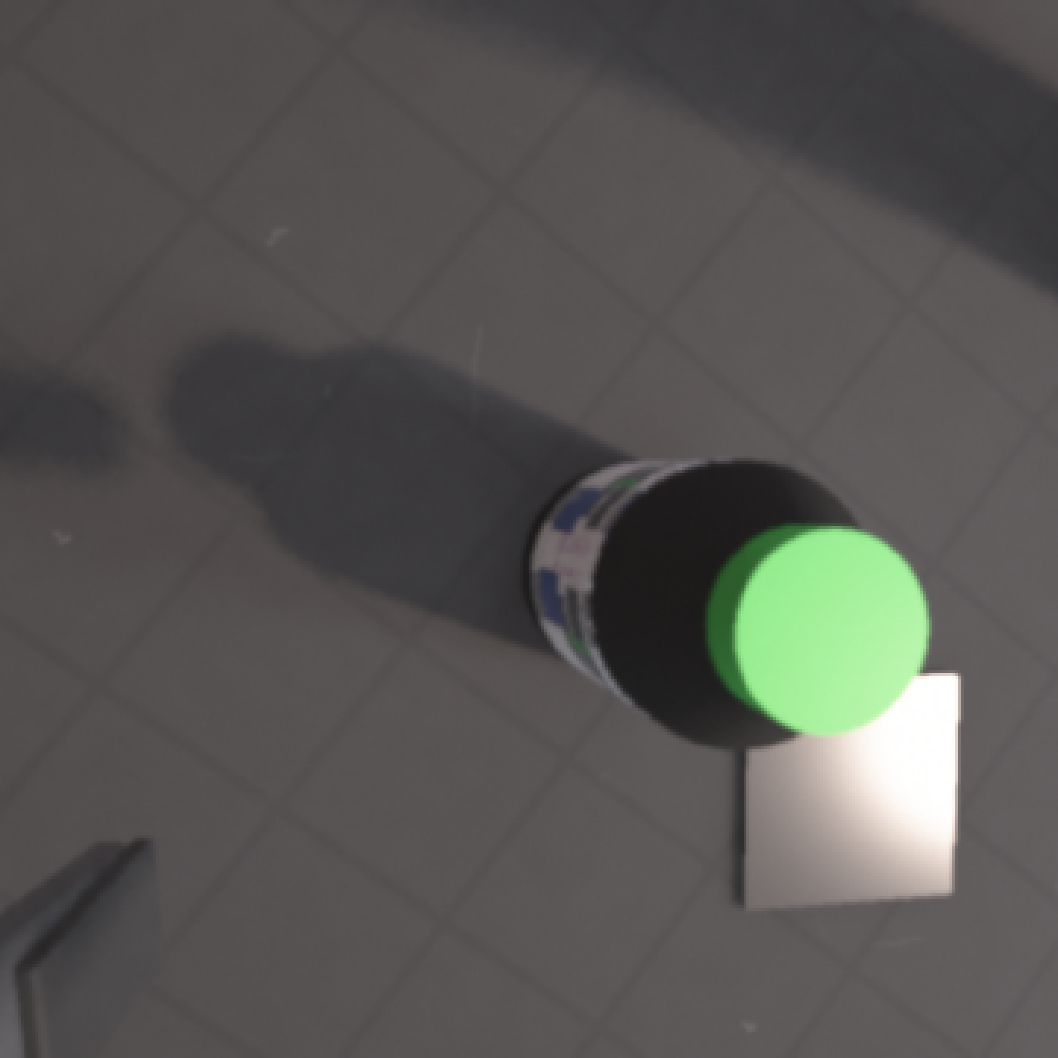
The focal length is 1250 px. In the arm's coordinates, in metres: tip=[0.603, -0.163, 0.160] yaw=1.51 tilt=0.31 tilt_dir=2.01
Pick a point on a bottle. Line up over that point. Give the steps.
Bottle: at (724, 601)
Going straight down, the gripper lands at: (469, 670)
Error right in the picture ~ 0.023 m
Error up in the picture ~ 0.026 m
Picture right, in the arm's axes = (cos(yaw), sin(yaw)) = (cos(1.51), sin(1.51)) = (0.061, 0.998)
Picture up, in the arm's axes = (-sin(yaw), cos(yaw)) = (-0.998, 0.061)
Move = error right * picture right + error up * picture up = 0.023 * (0.061, 0.998) + 0.026 * (-0.998, 0.061) = (-0.025, 0.025) m
Goal = tip + move = (0.603, -0.163) + (-0.025, 0.025) = (0.578, -0.138) m
Length of the move = sqrt((-0.025)**2 + 0.025**2) = 0.035 m
Lined up already (within 0.02 m)? 0.035 >= 0.02, so no
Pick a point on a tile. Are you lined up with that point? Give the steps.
Tile: at (853, 809)
Going straight down, the gripper lands at: (469, 670)
Error right in the picture ~ 0.095 m
Error up in the picture ~ -0.039 m
Picture right, in the arm's axes = (cos(yaw), sin(yaw)) = (cos(1.51), sin(1.51)) = (0.061, 0.998)
Picture up, in the arm's axes = (-sin(yaw), cos(yaw)) = (-0.998, 0.061)
Move = error right * picture right + error up * picture up = 0.095 * (0.061, 0.998) + (-0.039) * (-0.998, 0.061) = (0.045, 0.092) m
Goal = tip + move = (0.603, -0.163) + (0.045, 0.092) = (0.648, -0.071) m
Length of the move = sqrt(0.045**2 + 0.092**2) = 0.102 m
Lined up (within 0.02 m)? 0.102 >= 0.02, so no
